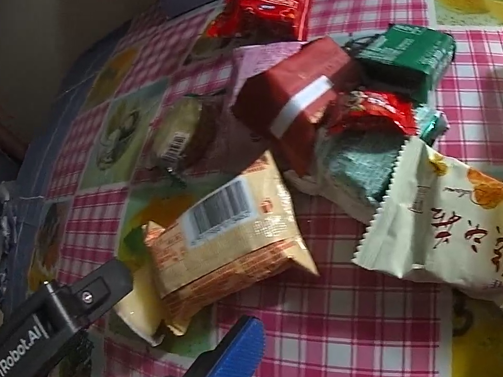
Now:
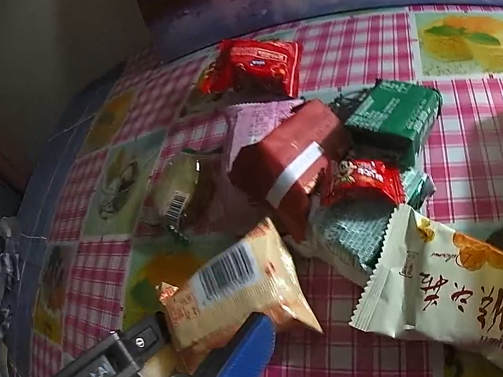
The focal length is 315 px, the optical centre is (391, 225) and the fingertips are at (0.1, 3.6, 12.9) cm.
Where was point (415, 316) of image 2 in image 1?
[424, 255]
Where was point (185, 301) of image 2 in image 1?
[173, 241]
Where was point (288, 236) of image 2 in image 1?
[290, 172]
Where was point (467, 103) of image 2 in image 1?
[482, 52]
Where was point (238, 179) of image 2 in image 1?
[241, 112]
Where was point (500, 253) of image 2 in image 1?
out of view
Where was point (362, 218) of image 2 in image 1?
[371, 151]
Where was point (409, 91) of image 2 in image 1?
[423, 34]
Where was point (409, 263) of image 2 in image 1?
[419, 198]
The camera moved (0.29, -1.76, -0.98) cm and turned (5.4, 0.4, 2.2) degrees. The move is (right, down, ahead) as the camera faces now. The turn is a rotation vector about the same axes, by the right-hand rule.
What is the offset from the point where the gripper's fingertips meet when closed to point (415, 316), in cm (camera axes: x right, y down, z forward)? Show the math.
Same point in image 1: (424, 255)
Lens distortion: too large to triangulate
Depth by eye ~ 13.9 cm
Right of the camera = (x - centre x) * depth / focal length = (415 - 391) * 13.9 / 315 = 1.1 cm
Down from the camera = (y - centre y) * depth / focal length = (316 - 225) * 13.9 / 315 = 4.0 cm
Offset = (right, down, depth) - fingertips = (1.1, 4.0, 13.9) - (0.1, 3.6, 12.9) = (1.0, 0.4, 1.0) cm
If I closed now, would that point be between the fingertips? maybe
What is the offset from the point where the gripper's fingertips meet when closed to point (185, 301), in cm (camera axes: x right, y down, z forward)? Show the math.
Same point in image 1: (173, 241)
Lens distortion: too large to triangulate
Depth by eye ~ 13.4 cm
Right of the camera ~ -10.6 cm
Down from the camera ~ 3.9 cm
Offset = (right, down, depth) - fingertips = (-10.6, 3.9, 13.4) - (0.1, 3.6, 12.9) = (-10.7, 0.3, 0.5) cm
If I closed now, would that point be between the fingertips? no
